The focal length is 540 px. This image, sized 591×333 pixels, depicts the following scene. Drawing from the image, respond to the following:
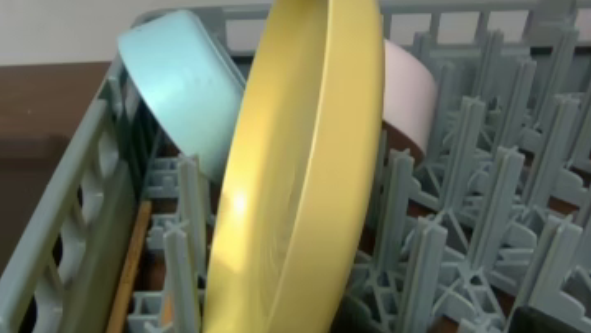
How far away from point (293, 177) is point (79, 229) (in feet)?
0.35

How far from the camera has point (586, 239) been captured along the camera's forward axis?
30.9 centimetres

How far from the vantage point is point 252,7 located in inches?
17.34

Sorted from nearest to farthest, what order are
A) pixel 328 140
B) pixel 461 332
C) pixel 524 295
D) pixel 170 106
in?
pixel 328 140 < pixel 461 332 < pixel 524 295 < pixel 170 106

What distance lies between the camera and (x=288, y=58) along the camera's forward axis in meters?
0.28

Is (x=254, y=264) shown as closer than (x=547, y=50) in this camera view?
Yes

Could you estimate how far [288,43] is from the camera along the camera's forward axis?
0.902ft

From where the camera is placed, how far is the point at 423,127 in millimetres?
328

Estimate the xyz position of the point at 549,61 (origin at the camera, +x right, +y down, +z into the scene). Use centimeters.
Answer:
(21.1, -8.8, 47.6)

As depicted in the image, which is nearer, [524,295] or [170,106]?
[524,295]

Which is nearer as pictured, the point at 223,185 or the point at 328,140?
the point at 328,140

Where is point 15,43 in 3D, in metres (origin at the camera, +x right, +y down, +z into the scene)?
(-0.313, -0.138, 0.562)

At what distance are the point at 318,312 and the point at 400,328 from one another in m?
0.14

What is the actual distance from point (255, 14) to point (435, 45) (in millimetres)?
152

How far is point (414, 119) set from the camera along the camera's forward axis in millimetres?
318

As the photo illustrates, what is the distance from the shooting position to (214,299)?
0.27m

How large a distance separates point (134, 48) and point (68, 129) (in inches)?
7.78

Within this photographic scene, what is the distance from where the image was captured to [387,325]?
278mm

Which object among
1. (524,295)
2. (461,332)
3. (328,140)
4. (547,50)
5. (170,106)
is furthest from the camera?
(547,50)

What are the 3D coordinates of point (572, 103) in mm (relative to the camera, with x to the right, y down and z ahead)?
(155, -36, 324)

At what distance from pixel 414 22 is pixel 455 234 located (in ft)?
0.71

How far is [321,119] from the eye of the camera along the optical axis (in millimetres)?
137
